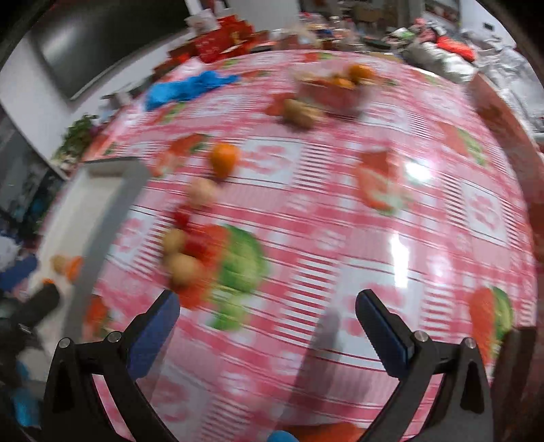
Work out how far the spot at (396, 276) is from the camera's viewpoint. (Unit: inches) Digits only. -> 5.1
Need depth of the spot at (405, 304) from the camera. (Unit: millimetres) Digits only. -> 118
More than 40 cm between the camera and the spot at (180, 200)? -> nope
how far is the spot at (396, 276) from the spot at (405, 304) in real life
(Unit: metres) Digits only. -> 0.023
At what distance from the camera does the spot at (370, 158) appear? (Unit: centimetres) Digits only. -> 18.3
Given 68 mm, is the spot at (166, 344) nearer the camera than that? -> nope
